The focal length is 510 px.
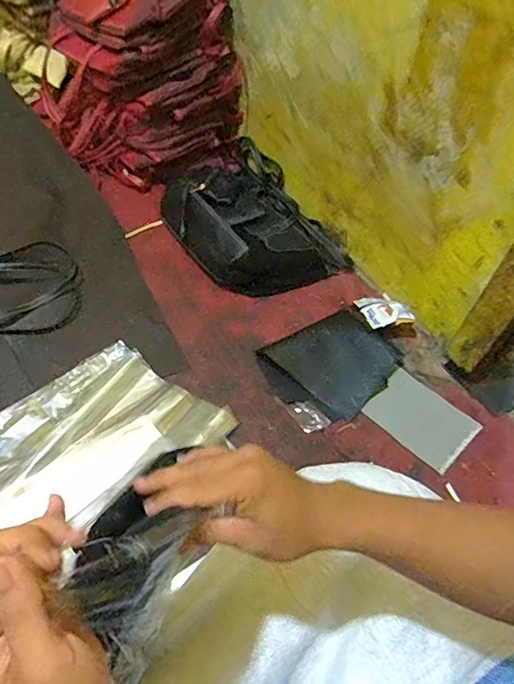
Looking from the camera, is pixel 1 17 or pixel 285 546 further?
pixel 1 17

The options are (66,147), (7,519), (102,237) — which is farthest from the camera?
(66,147)

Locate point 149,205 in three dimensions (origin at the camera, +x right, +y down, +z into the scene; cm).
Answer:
(-28.6, -36.1, 135.6)

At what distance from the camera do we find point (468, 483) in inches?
33.90

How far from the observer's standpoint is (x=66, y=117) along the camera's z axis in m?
1.304

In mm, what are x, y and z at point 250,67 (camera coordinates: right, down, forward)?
(-16, -628, 1191)

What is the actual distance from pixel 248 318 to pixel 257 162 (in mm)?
505

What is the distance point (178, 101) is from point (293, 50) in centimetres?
28.7

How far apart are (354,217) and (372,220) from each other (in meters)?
0.058

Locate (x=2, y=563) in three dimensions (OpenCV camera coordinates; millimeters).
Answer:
(-114, 100, 222)

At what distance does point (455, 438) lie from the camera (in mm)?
903

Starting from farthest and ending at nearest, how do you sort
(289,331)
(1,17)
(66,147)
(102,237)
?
1. (1,17)
2. (66,147)
3. (102,237)
4. (289,331)

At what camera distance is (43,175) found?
4.093 ft

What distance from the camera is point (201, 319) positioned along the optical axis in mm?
1007

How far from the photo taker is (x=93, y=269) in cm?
107.7

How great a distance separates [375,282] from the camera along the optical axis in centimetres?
113.0

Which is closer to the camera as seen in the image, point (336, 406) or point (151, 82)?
point (336, 406)

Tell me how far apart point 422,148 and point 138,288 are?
58.1 centimetres

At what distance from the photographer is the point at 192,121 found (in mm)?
1226

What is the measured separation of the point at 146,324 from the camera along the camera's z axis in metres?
0.984

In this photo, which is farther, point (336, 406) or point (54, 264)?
point (54, 264)

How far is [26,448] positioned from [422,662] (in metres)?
0.637

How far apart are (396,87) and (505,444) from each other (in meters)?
0.639
